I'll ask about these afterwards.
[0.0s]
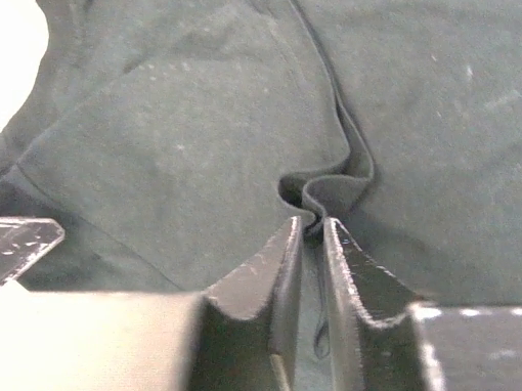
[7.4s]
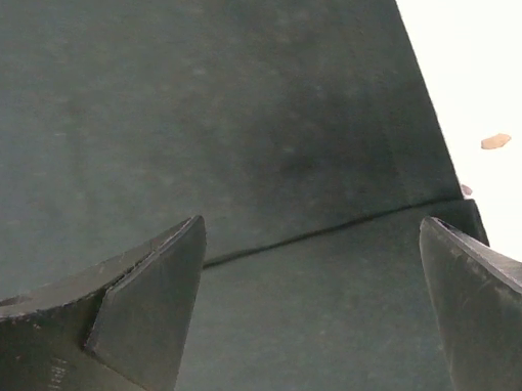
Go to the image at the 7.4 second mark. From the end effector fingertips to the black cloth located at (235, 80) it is 6 centimeters.
